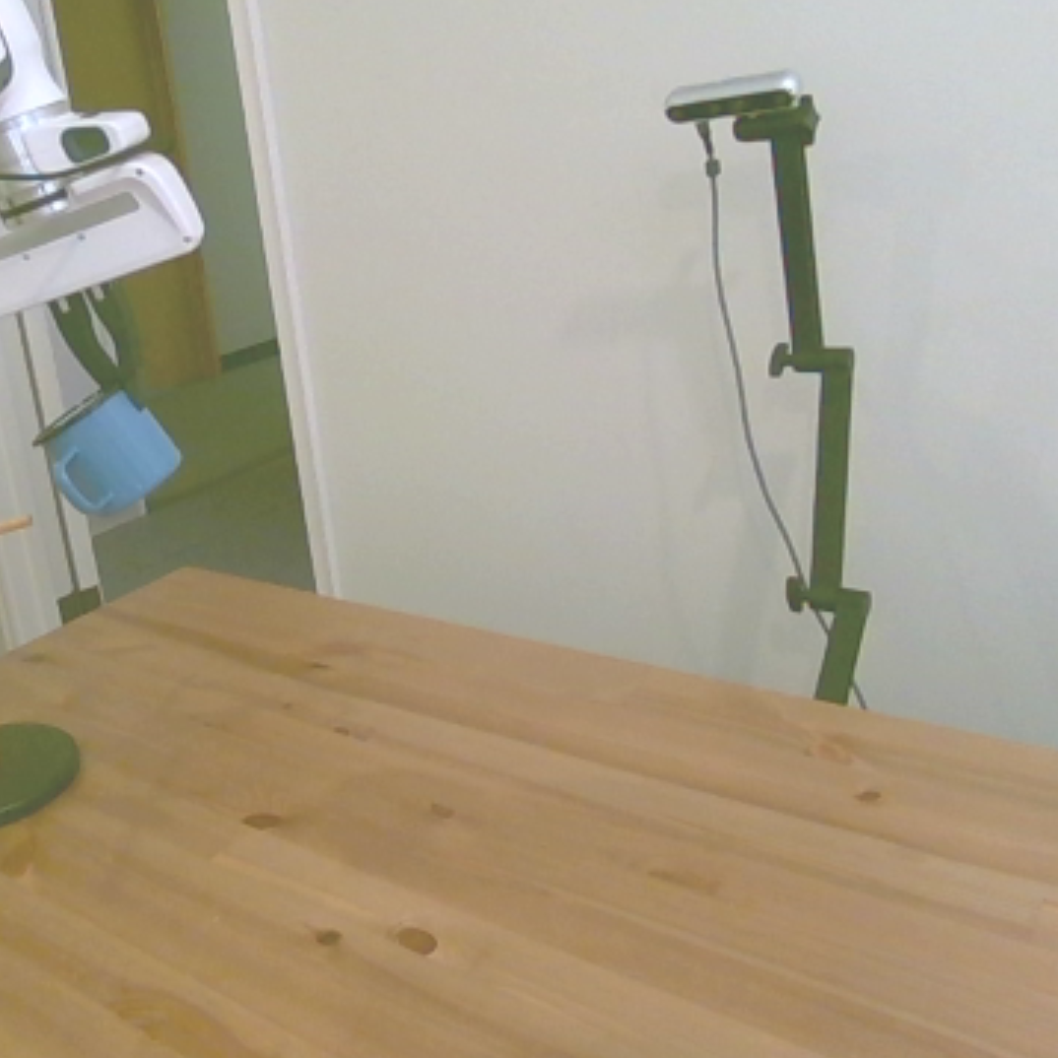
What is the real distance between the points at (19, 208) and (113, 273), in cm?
7.8
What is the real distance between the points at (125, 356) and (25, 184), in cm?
14.0
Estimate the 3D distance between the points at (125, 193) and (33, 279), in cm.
9.3
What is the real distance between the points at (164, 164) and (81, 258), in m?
0.090
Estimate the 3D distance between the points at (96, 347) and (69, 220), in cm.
9.4
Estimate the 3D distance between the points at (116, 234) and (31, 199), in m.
0.061
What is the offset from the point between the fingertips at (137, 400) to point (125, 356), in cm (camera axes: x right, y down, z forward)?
-0.4, -3.1, -2.4
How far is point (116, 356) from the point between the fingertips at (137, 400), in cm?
4.1
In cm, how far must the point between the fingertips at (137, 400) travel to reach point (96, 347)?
5.2
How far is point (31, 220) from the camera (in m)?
0.813
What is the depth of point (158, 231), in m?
0.805
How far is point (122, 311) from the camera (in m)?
0.842
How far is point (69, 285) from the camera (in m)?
0.827
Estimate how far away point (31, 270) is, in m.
0.826
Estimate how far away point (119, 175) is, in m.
0.787
